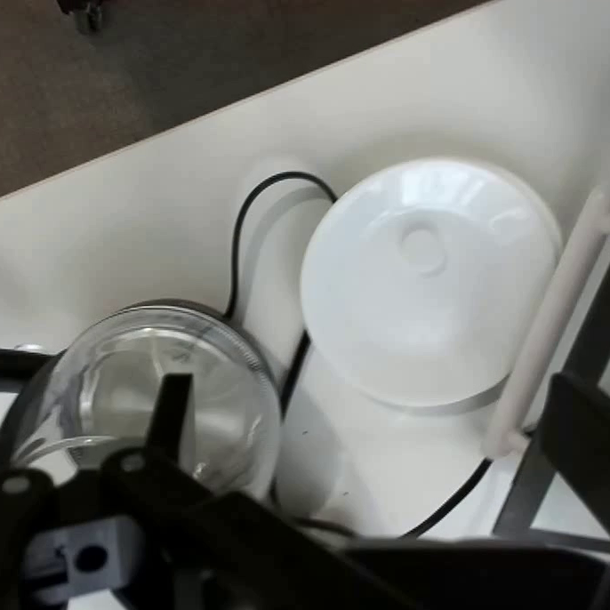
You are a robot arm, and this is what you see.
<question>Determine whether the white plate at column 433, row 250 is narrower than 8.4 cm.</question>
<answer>No.</answer>
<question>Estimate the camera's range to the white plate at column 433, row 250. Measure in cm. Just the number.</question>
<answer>44.3</answer>
